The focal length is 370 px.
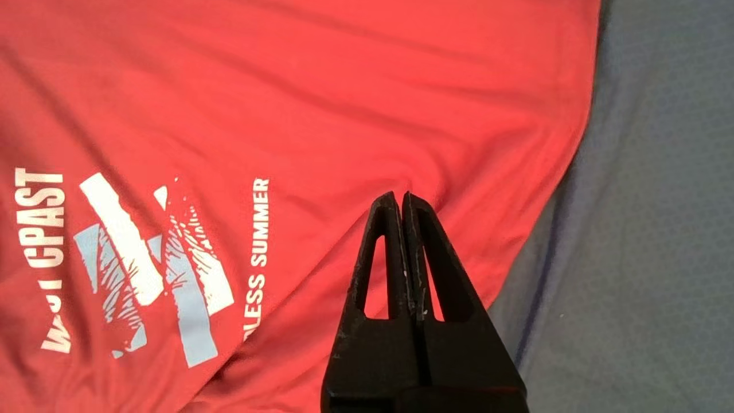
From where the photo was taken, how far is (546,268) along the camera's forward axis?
0.25 m

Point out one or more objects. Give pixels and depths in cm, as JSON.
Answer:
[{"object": "garment", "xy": [287, 85], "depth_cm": 23.0}]

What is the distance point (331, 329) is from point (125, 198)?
156 millimetres

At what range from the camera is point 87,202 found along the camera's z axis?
0.24 metres

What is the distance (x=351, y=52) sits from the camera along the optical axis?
9.00 inches

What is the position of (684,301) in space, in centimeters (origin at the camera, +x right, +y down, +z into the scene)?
(22.0, 6.4, 25.4)

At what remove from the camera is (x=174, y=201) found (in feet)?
0.77

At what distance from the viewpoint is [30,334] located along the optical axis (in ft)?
0.80

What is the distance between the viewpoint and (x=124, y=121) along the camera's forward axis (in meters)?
0.23

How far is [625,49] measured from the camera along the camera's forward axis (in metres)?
0.24

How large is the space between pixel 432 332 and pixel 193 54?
23.0 cm

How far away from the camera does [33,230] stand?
0.24 meters

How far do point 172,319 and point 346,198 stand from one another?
137mm

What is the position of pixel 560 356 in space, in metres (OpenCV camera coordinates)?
(0.136, 0.104, 0.259)

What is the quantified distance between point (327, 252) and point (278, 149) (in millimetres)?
71
